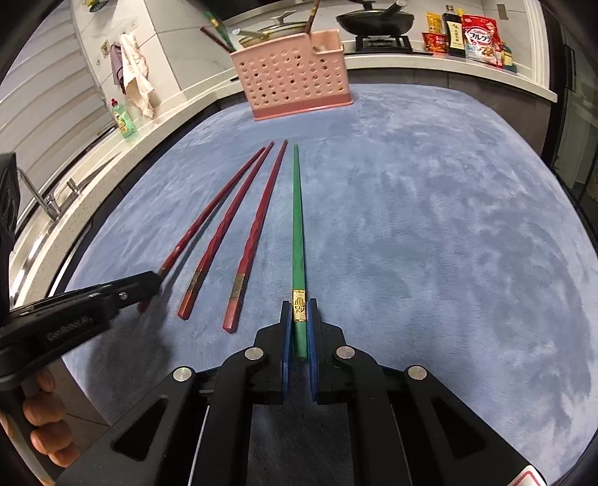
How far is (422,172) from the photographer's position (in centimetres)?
18.3

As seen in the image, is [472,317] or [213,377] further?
[472,317]

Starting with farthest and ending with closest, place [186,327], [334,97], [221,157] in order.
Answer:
[334,97] → [221,157] → [186,327]

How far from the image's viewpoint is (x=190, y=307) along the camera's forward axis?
0.485 feet

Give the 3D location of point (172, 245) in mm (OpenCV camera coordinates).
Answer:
(-124, -5, 199)

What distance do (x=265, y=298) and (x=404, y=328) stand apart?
0.085 metres

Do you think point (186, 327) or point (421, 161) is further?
point (421, 161)

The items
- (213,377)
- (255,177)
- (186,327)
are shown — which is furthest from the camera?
(255,177)

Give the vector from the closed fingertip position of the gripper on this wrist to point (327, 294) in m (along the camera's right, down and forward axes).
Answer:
(0.015, -0.011, 0.005)

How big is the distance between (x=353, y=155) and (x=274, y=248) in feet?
0.439

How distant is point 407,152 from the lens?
207 millimetres

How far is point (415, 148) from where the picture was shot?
21.0 cm

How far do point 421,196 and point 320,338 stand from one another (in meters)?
0.143

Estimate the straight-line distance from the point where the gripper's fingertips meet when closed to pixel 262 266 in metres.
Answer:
0.048

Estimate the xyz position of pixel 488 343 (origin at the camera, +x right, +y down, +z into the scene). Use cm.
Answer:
(10.4, 5.1, 8.8)

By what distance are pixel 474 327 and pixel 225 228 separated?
0.196 metres

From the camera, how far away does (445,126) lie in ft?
0.769

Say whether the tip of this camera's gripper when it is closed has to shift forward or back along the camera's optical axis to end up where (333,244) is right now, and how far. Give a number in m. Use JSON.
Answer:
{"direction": "forward", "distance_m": 0.028}

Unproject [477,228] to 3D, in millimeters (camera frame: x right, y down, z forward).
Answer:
(130, -17, 133)

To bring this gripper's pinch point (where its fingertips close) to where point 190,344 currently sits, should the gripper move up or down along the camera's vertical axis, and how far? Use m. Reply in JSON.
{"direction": "down", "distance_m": 0.025}

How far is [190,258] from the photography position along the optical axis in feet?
0.592

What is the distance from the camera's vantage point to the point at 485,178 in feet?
0.529

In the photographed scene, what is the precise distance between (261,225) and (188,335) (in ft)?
0.331

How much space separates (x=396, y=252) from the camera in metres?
0.141

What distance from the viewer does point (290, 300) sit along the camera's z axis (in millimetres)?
138

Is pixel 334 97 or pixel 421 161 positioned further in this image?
pixel 334 97

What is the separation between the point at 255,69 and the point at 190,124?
385mm
